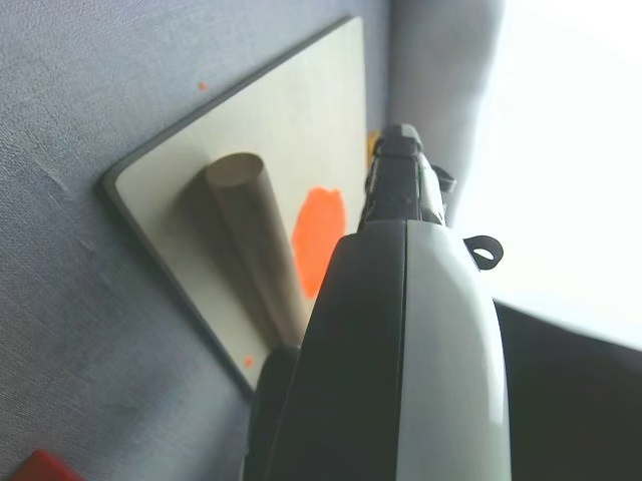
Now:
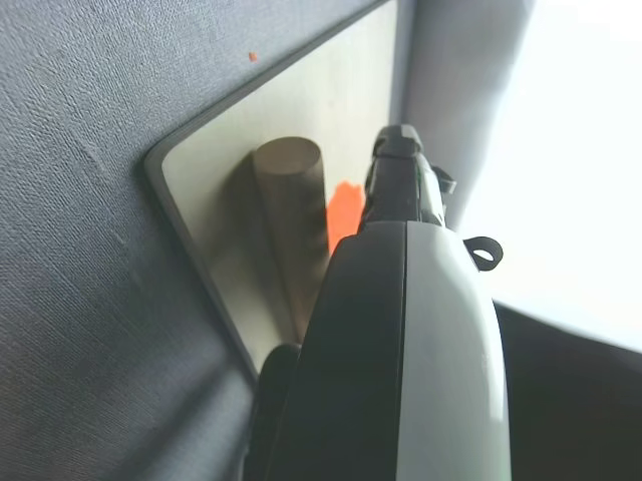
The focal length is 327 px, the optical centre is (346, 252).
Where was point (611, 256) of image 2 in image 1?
[608, 249]
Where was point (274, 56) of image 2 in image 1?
[225, 82]
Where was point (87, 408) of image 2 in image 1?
[66, 384]
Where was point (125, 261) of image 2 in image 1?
[92, 262]
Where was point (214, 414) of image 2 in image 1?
[194, 400]
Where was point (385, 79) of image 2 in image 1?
[357, 89]
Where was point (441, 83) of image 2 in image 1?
[422, 88]
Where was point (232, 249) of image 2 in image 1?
[194, 251]
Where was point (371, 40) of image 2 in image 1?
[334, 56]
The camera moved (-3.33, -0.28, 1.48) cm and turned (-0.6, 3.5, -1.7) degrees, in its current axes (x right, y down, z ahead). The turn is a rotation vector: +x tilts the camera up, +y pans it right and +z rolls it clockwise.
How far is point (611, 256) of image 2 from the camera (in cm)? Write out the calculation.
In image 1: (608, 249)
Lens distortion: too large to triangulate
Depth by eye ≈ 41.6 cm
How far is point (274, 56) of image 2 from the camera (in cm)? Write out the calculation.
In image 1: (225, 82)
Lens distortion: small
Without the rotation = (225, 82) rotated by (0.6, -3.5, 1.7) degrees = (206, 69)
Shift in x = 206 − 274 = -68 px
Pixels from centre = 206 − 346 = -140 px
Depth = (focal length × move right − pixels from centre × move ahead) / shift = (327 × (-3.33) − (-140) × 1.48) / (-68) = (-1088.91 − (-207.2)) / (-68) = -881.71 / (-68) = 13.0 cm
